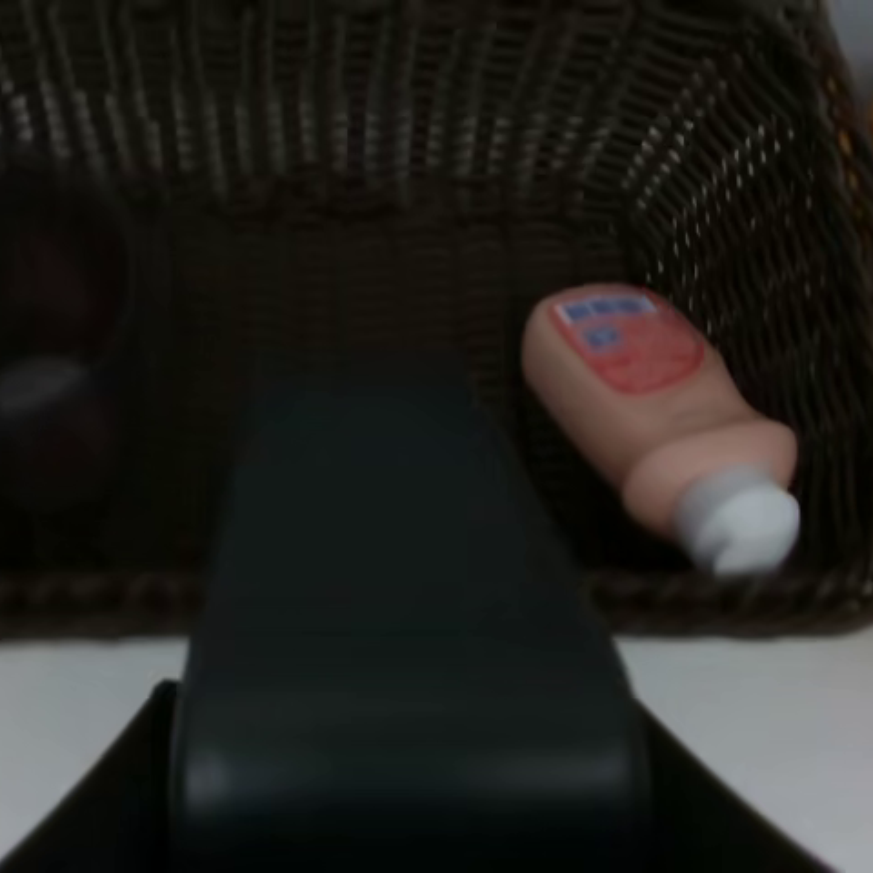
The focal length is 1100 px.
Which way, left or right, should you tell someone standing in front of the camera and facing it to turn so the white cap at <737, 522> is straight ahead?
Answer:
left
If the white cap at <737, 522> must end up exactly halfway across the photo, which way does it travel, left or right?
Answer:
left
